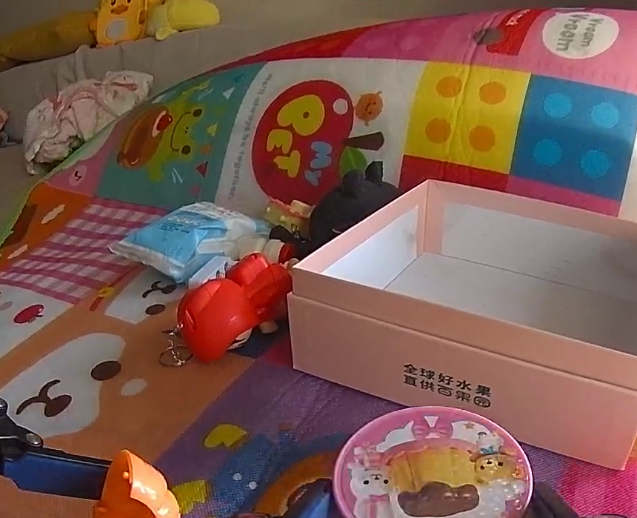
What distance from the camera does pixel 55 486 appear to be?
196 millimetres

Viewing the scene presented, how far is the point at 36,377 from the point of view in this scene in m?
0.35

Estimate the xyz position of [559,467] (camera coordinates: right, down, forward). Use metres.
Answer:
(0.119, 0.103, 0.242)

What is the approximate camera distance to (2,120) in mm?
1722

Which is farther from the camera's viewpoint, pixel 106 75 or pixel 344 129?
pixel 106 75

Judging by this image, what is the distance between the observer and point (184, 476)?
259 mm

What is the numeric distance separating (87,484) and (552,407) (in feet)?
0.71

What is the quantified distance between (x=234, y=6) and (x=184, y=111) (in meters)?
0.98

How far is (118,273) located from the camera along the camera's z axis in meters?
0.49

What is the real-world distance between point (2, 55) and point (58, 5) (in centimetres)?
26.8

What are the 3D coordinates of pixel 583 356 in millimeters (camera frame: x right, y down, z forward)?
(119, 42, 227)

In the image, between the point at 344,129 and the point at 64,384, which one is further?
the point at 344,129

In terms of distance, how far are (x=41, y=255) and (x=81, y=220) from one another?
0.08 m

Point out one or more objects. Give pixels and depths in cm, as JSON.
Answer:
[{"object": "pink-lidded round toy", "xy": [432, 491], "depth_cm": 11.1}, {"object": "orange toy", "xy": [138, 502], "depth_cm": 17.9}]

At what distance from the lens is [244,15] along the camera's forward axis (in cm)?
144.7

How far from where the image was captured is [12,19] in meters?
1.89

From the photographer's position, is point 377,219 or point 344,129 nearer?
point 377,219

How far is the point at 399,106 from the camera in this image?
501 millimetres
